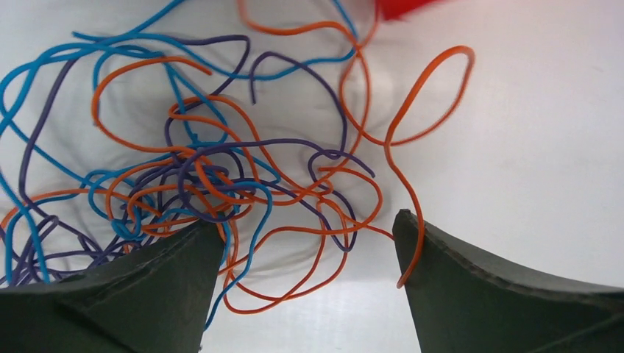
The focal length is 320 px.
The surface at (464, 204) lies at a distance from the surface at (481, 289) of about 10.1 centimeters.
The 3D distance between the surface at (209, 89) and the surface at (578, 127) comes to 17.9 centimeters.
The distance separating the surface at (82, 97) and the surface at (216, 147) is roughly 5.8 centimeters.
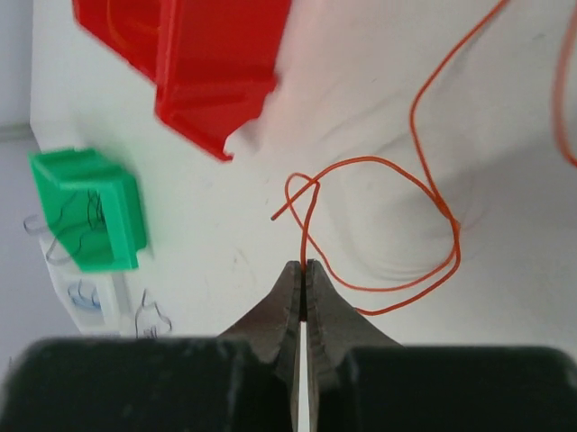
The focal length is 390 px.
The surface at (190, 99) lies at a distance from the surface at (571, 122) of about 17.7 centimeters.
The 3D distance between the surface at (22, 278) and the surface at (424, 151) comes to 90.3 centimeters.
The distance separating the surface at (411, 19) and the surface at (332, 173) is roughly 9.5 centimeters.
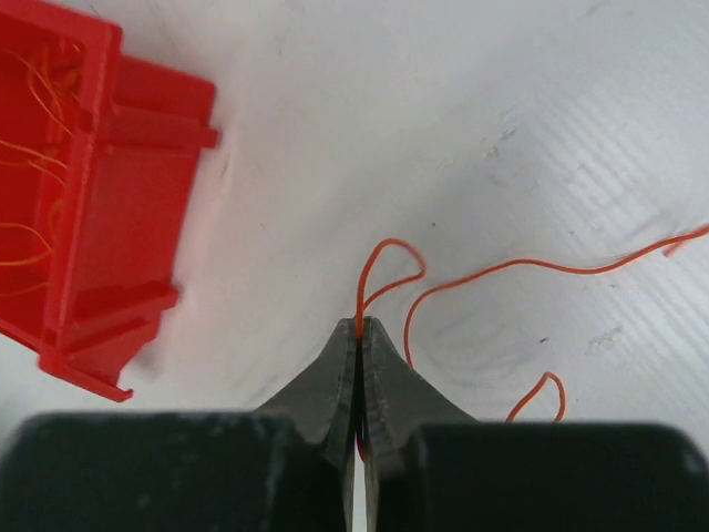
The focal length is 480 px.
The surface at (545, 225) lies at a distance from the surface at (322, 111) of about 11.5 centimeters.
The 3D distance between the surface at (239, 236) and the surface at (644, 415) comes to 21.0 centimeters.
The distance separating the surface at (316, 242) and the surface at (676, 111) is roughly 16.3 centimeters.
